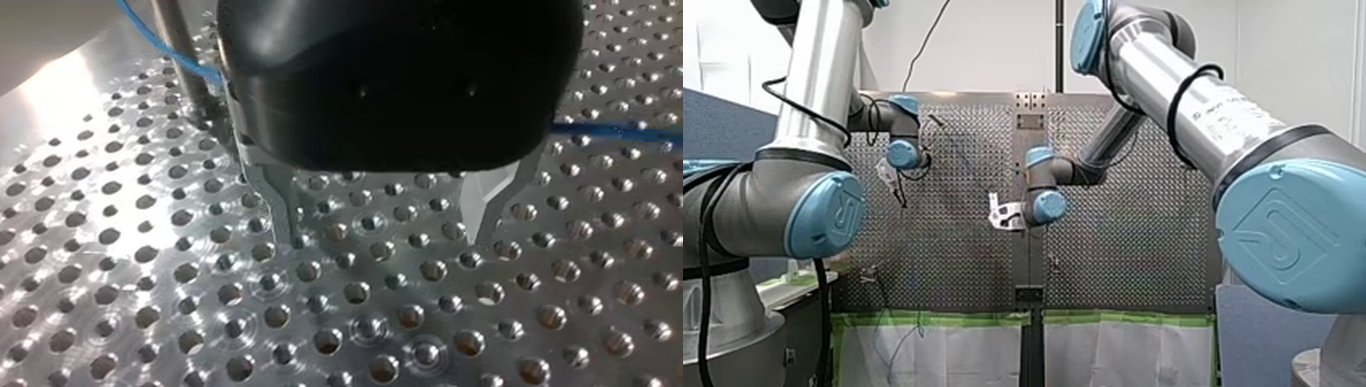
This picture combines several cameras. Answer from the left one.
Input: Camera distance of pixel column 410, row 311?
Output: Approximately 16.5 cm.
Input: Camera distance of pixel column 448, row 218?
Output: Approximately 18.9 cm.
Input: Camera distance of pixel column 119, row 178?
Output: Approximately 21.8 cm.
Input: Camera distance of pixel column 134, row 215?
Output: Approximately 20.3 cm.
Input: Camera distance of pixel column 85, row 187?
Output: Approximately 21.5 cm.
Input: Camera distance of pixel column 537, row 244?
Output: Approximately 18.0 cm.
